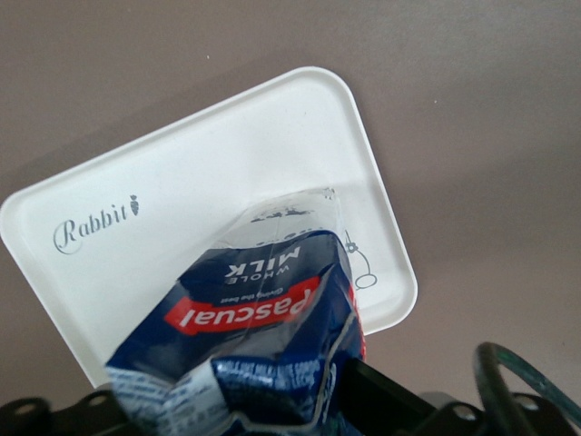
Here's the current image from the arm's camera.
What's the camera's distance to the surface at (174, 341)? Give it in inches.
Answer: 4.1 in
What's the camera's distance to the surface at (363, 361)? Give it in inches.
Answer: 5.0 in
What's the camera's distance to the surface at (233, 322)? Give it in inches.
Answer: 4.4 in
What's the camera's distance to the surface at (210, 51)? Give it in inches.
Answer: 10.0 in
